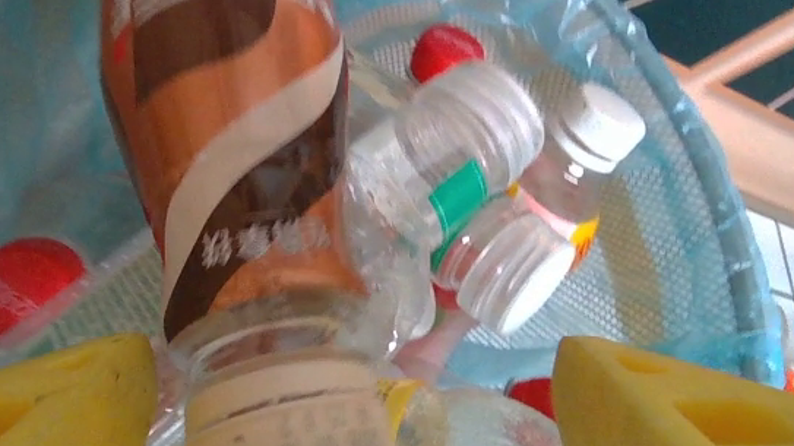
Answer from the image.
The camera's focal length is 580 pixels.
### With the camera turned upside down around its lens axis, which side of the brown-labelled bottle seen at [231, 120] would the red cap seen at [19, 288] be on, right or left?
Right

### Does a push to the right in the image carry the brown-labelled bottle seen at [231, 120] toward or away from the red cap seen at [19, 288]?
Away from

